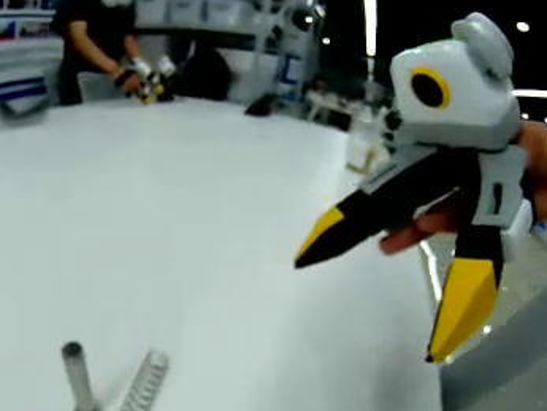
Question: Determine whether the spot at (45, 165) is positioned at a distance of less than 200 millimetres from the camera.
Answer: nope

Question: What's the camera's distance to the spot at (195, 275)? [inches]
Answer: approx. 11.6 inches

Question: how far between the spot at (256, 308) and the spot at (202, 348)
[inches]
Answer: approx. 2.6 inches

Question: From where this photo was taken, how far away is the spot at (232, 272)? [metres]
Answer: approx. 0.313 metres

